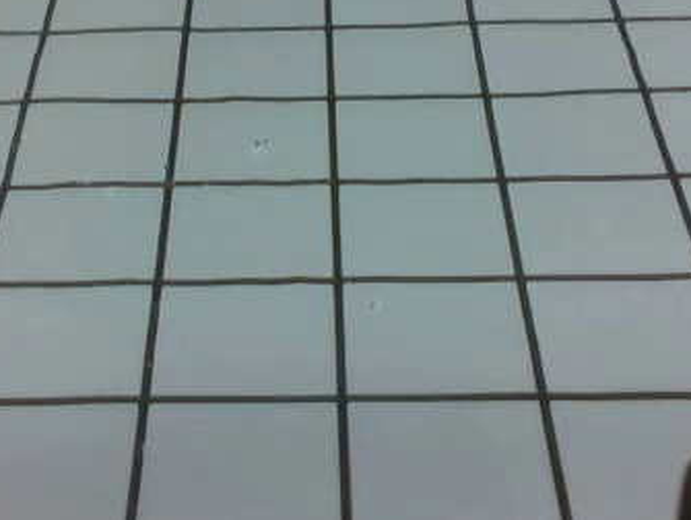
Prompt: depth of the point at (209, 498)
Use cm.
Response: 29.8 cm

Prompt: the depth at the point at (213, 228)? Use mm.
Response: 361 mm

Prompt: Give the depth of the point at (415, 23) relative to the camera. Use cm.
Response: 43.4 cm

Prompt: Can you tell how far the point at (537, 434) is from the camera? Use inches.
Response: 12.4 in

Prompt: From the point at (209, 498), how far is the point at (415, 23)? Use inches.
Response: 8.0 in

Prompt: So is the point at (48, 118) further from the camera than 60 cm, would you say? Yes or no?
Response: No

